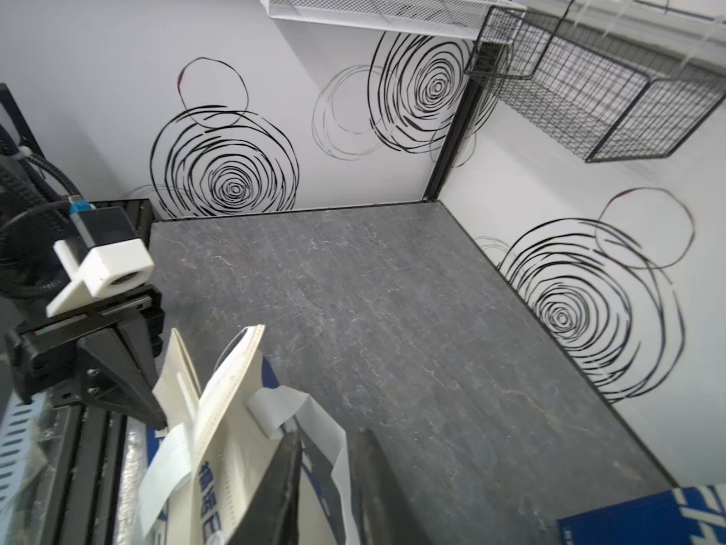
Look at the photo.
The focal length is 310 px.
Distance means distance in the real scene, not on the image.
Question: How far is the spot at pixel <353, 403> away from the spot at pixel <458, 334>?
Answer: Measured in 3D, the distance from the spot at pixel <353, 403> to the spot at pixel <458, 334> is 23.6 cm.

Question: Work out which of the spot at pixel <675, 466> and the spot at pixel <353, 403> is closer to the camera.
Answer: Between the spot at pixel <675, 466> and the spot at pixel <353, 403>, the one that comes first in depth is the spot at pixel <353, 403>.

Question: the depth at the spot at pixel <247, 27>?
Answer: The spot at pixel <247, 27> is at a depth of 49.6 cm.

